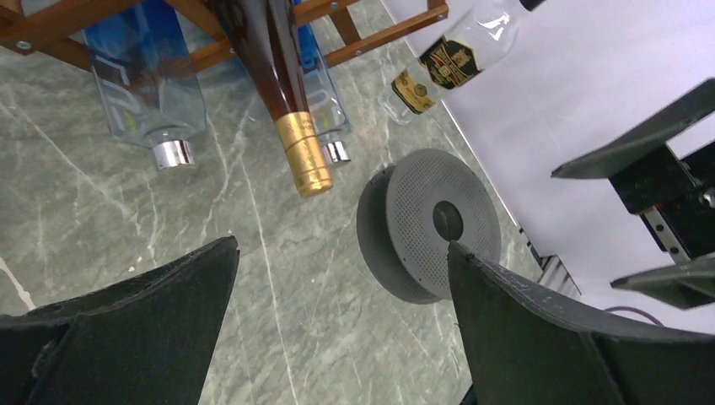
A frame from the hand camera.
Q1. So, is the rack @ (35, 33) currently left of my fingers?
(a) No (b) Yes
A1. b

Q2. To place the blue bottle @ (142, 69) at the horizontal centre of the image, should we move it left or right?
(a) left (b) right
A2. b

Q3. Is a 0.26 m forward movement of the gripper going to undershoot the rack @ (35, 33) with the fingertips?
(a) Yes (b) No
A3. b

